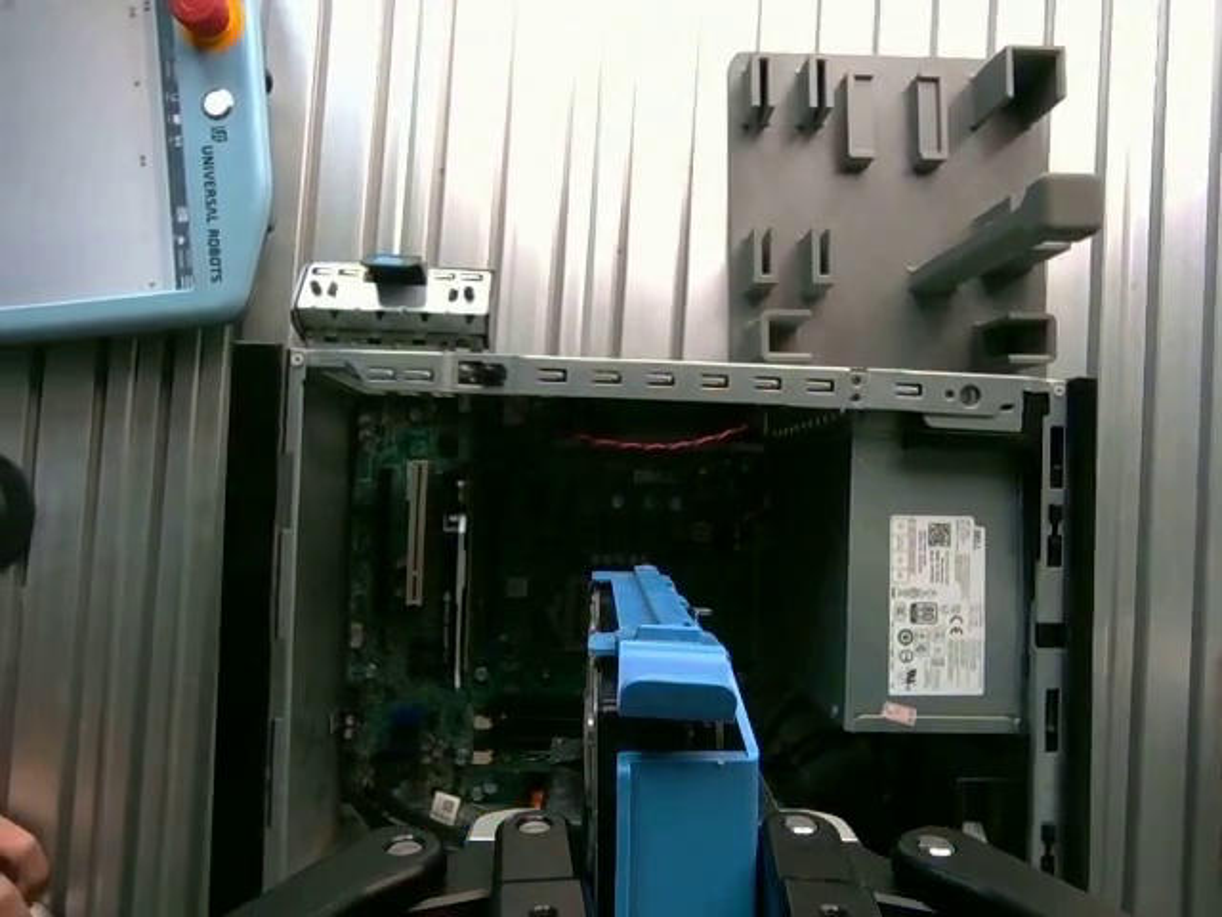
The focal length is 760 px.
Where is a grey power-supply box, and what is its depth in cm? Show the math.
Position in the image: (936, 575)
Edges: (905, 731), (928, 430)
Span in pixels = √((928 − 905)² + (731 − 430)²) = 302 px
True span ≈ 13.0 cm
Depth = focal length × true span ÷ span in pixels = 760 × 13.0 ÷ 302 = 32.7 cm
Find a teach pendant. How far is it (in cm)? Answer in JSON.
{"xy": [115, 155], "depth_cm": 43.7}
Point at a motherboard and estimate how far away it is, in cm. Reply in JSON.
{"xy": [499, 575], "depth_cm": 45.4}
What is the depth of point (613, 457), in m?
0.459
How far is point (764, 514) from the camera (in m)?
0.462
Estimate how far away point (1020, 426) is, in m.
0.316
